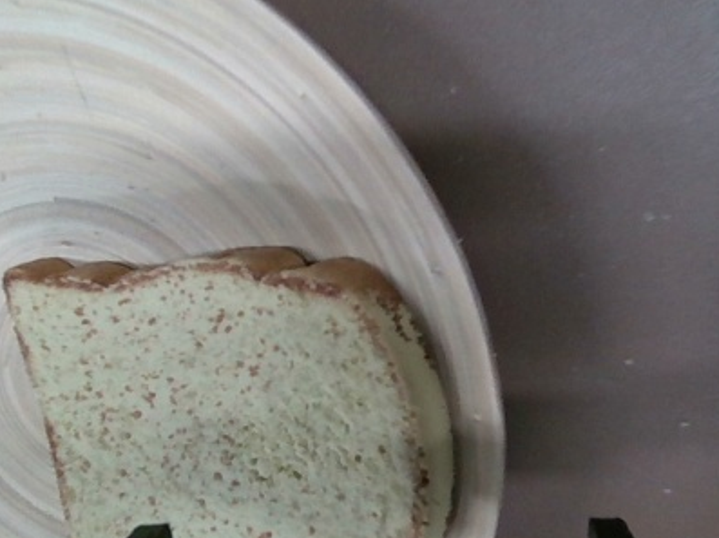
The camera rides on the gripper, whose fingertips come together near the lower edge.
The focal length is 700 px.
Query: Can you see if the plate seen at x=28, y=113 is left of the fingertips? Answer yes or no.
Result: yes
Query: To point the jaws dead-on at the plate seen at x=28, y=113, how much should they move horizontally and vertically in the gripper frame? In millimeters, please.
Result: left 114 millimeters / up 105 millimeters
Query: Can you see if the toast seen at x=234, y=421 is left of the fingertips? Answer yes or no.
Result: yes
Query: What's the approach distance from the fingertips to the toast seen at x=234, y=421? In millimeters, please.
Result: 55 millimeters
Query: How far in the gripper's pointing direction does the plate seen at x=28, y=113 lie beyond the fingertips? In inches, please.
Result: 2.7 inches
